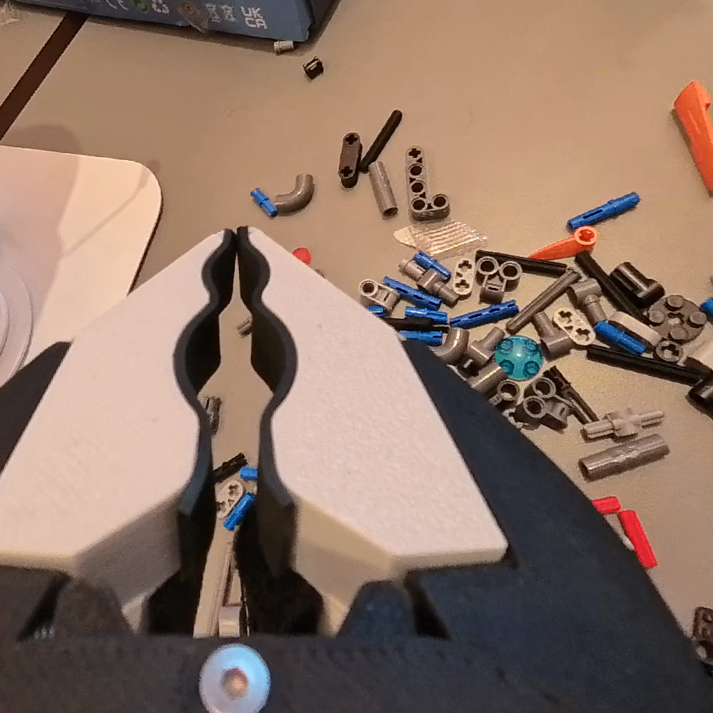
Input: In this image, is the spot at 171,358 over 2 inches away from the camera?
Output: Yes
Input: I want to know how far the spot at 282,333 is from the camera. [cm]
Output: 9.7 centimetres from the camera.
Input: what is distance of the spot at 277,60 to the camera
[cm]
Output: Around 27.2 centimetres.
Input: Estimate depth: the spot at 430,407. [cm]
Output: I'd estimate 8.8 centimetres.
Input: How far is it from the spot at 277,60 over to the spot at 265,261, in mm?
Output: Straight line: 207 millimetres.
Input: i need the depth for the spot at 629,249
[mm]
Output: Roughly 224 millimetres from the viewpoint.
